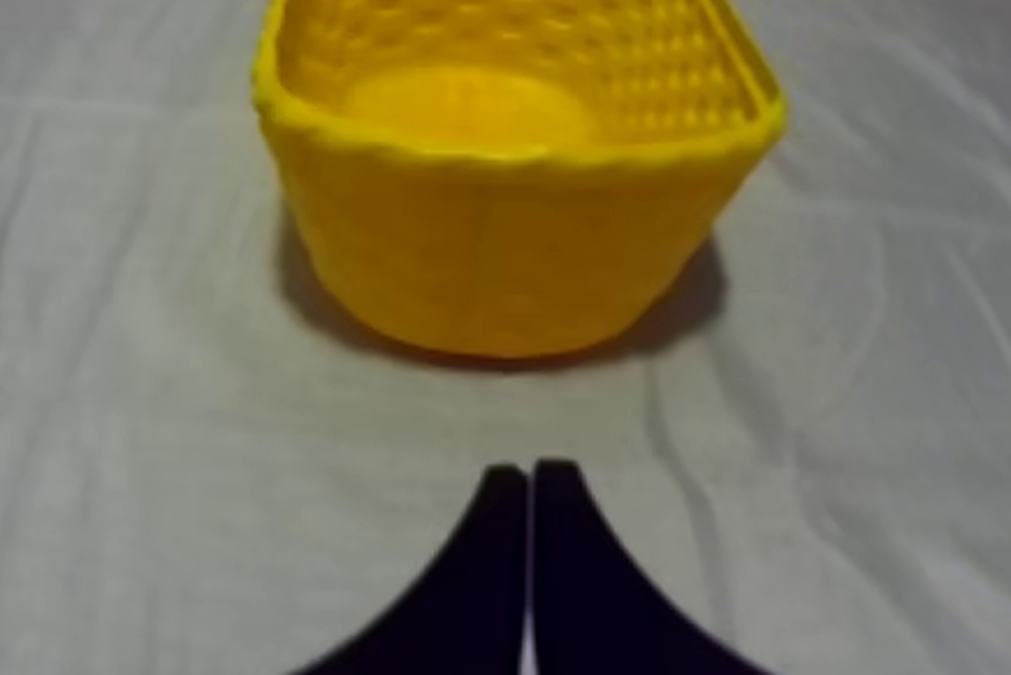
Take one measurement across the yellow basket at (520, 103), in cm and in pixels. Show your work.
True size ~ 16.3 cm
Opposite edges: (254, 83), (758, 159)
Apparent size = sqrt((758 - 254)**2 + (159 - 83)**2) = 510 px
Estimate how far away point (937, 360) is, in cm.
37.8
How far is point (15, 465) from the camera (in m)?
0.265
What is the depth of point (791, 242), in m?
0.418
